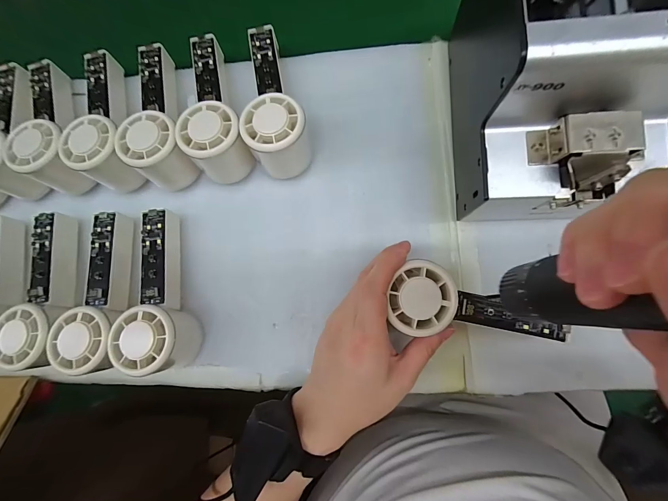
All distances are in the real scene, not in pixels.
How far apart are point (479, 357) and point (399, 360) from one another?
0.088 metres

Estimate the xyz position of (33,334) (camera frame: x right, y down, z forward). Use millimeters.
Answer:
(-255, 72, 269)

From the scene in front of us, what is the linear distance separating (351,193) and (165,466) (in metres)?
0.453

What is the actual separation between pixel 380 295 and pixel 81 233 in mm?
335

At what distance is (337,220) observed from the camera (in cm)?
31.6

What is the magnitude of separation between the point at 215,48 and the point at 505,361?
16.40 inches

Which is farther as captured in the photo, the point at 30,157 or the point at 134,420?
the point at 134,420

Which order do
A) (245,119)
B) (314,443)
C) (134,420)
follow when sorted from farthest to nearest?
(134,420) > (245,119) > (314,443)

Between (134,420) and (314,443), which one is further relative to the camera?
(134,420)

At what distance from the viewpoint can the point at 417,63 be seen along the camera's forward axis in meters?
0.323

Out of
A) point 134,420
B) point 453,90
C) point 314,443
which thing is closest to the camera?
point 314,443

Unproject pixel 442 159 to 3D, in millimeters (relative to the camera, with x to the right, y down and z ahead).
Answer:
(105, -88, 304)

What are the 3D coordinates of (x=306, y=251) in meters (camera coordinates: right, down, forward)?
(-0.027, 0.001, 0.313)

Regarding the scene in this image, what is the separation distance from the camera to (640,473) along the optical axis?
0.464 feet

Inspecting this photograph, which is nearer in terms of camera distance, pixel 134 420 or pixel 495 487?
pixel 495 487

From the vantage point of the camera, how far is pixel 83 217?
1.155ft

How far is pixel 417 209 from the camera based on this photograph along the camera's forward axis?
305 millimetres

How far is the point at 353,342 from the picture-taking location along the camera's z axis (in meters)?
0.228

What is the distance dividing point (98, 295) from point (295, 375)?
0.196 metres

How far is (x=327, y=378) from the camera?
0.245 meters

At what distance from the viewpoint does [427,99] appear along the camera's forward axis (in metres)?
0.314

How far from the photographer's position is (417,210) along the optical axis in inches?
12.02

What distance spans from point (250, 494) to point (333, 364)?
0.111 meters
